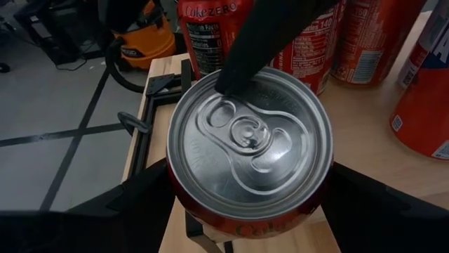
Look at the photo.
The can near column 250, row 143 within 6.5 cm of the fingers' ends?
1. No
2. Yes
2
